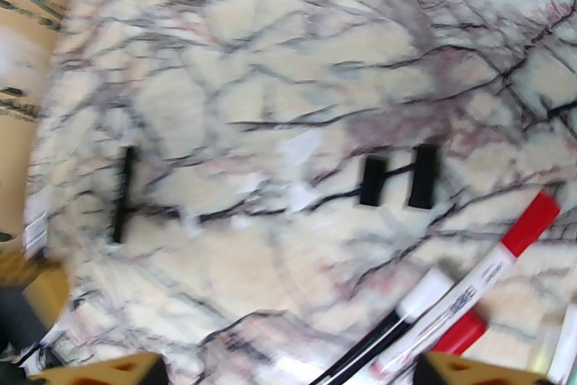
How far does the camera sit from the red pen cap at (468, 328)? approximately 6.9 inches
Say whether the red pen cap at (468, 328) is left of the gripper. no
